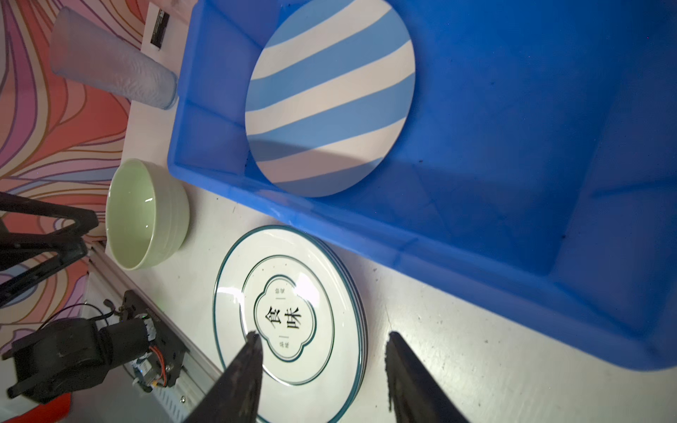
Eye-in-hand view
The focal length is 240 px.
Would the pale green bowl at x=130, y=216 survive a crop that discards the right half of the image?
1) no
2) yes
2
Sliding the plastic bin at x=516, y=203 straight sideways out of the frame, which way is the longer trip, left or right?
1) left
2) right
1
